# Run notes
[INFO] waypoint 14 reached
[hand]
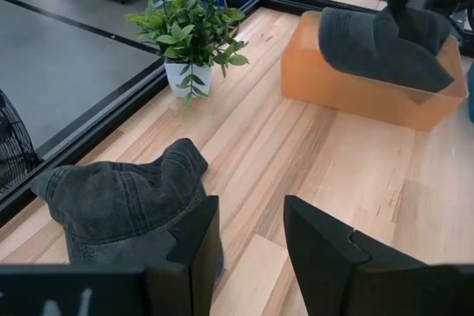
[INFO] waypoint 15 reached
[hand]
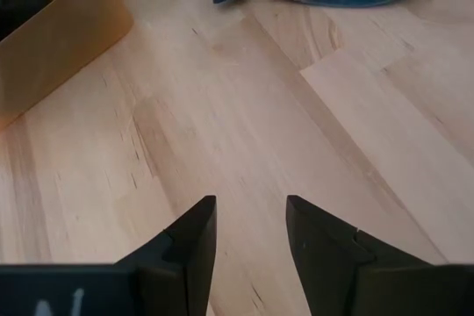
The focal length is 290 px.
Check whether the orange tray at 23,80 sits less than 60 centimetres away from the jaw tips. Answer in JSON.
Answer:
{"answer": true}
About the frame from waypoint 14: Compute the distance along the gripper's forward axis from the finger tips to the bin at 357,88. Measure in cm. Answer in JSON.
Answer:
{"answer_cm": 31.7}
